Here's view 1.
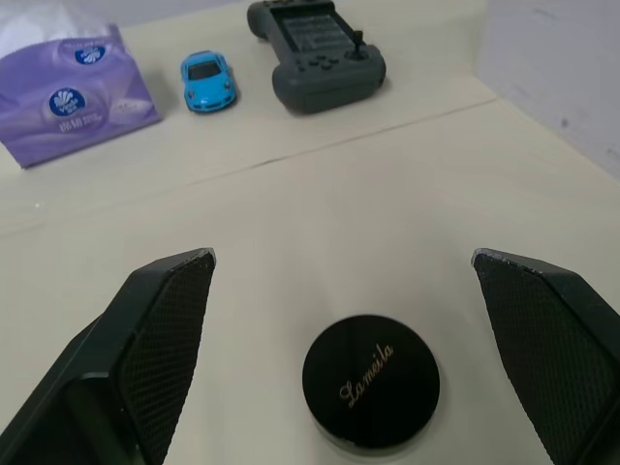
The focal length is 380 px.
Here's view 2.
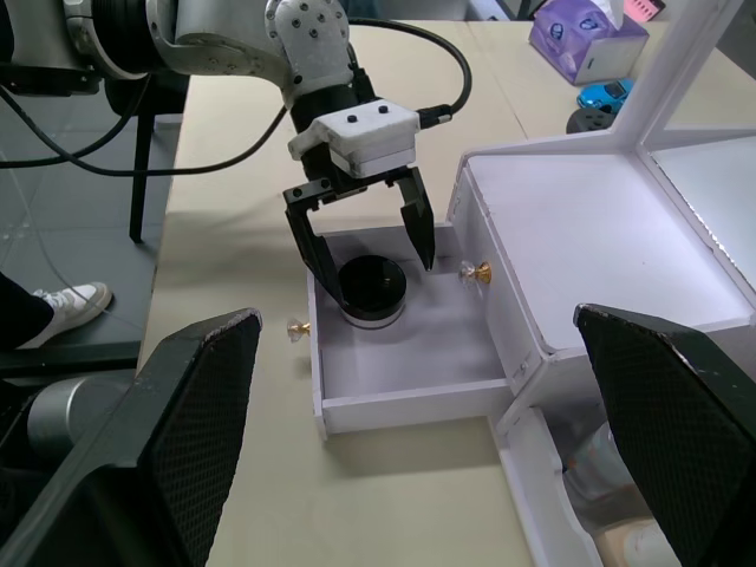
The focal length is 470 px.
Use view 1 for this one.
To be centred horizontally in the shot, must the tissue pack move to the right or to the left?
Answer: right
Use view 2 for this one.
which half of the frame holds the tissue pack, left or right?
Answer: right
